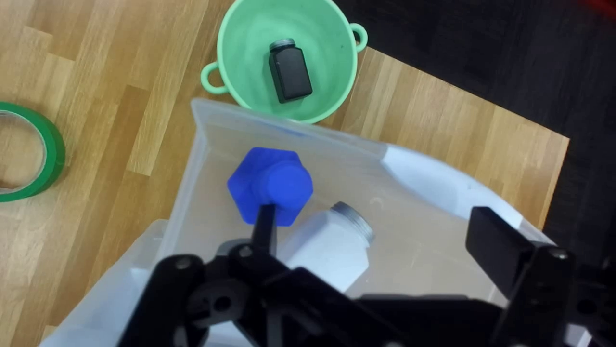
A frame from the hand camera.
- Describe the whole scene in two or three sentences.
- A black gripper reaches over a translucent plastic bin that holds a white bottle and a blue plastic object with a hexagonal base. Beyond the bin, a green two-handled bowl with a small black bottle inside sits on a wooden surface. A roll of green tape lies off to the left.
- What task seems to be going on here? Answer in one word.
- Sorting
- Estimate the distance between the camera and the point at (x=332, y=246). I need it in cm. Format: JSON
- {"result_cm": 18.6}
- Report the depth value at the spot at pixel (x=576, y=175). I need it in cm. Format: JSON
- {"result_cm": 160.5}
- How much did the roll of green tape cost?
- Can't tell from the photo.
